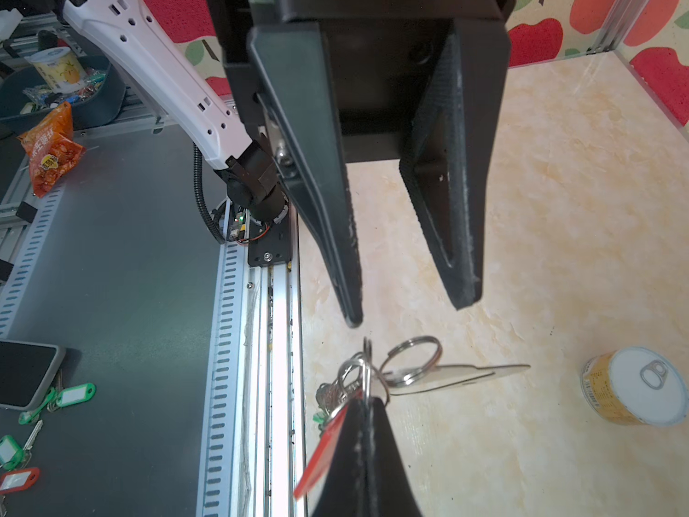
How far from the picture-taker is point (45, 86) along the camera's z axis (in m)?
0.714

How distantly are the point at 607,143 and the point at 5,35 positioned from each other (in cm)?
147.3

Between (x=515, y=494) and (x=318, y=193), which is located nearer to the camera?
(x=318, y=193)

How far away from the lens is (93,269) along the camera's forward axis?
0.557 metres

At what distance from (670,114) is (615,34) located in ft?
0.736

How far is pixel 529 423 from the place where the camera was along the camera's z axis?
376mm

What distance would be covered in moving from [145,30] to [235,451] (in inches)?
18.28

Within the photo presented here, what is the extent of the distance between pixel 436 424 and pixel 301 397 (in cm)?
17.5

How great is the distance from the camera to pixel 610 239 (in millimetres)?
450

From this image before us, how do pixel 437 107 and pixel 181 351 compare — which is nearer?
pixel 437 107

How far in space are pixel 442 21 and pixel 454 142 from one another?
0.114ft

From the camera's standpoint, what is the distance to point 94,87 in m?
0.695

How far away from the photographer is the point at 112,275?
21.55 inches

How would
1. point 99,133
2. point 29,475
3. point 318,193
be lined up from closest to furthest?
point 318,193
point 29,475
point 99,133

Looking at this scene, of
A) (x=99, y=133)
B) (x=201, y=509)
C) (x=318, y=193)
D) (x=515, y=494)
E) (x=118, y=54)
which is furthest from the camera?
(x=99, y=133)

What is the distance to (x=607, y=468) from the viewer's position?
0.348 m

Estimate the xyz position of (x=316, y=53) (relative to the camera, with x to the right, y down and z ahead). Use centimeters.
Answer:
(-0.7, -5.3, 8.2)

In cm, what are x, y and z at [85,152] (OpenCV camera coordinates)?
(-50.9, -19.8, 63.3)

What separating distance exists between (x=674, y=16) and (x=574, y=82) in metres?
0.179

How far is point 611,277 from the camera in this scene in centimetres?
42.8

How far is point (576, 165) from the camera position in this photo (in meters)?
0.509

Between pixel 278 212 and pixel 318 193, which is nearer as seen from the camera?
pixel 318 193

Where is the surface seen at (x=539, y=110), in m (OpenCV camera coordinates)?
(0.385, -0.274, 0.569)
